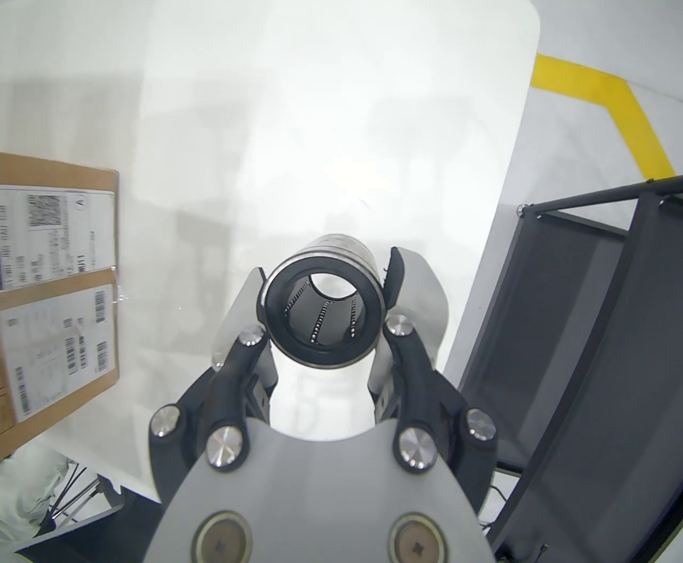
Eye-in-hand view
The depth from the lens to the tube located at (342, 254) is 9.6 cm.
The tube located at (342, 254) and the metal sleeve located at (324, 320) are 4.1 cm apart.
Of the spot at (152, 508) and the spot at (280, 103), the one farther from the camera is the spot at (152, 508).
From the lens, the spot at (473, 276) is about 20.0 cm away.
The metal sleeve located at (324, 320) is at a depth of 12.3 cm.
